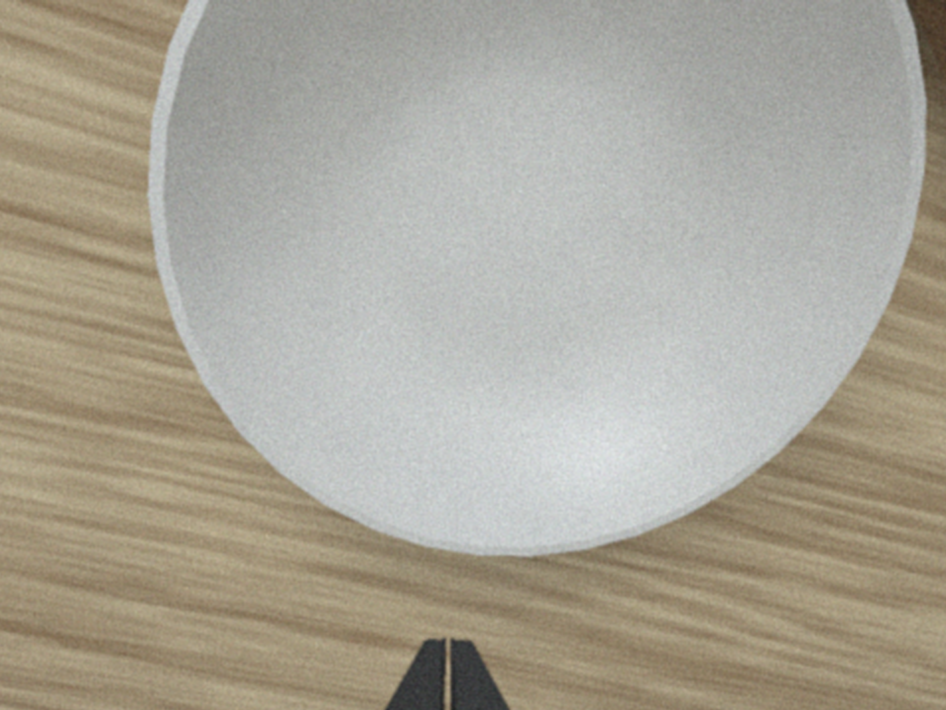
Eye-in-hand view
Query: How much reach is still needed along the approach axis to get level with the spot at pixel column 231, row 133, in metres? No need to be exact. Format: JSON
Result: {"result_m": 0.05}
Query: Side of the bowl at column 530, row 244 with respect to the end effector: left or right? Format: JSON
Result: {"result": "right"}
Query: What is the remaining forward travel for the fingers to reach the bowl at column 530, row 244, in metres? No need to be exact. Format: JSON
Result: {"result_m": 0.08}
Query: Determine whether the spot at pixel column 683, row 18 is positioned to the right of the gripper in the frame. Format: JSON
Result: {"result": true}
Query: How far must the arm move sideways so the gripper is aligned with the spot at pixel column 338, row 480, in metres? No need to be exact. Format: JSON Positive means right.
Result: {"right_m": -0.03}
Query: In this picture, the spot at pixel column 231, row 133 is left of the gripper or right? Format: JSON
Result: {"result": "left"}
